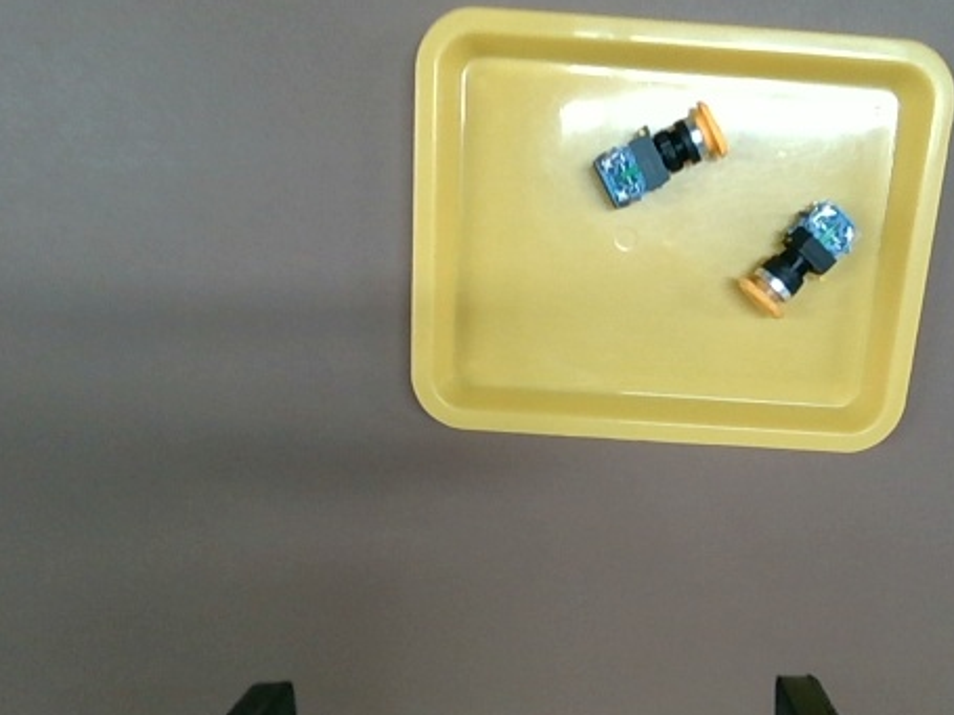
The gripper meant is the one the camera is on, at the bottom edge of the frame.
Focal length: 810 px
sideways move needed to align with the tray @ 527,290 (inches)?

Left by 1.2 inches.

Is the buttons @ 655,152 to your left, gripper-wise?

No.

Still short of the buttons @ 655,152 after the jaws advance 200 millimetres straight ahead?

Yes.

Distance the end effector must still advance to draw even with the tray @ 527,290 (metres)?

Approximately 0.403 metres.

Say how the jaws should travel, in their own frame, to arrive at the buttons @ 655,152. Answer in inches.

Right by 2.1 inches, up by 6.8 inches, forward by 14.3 inches.

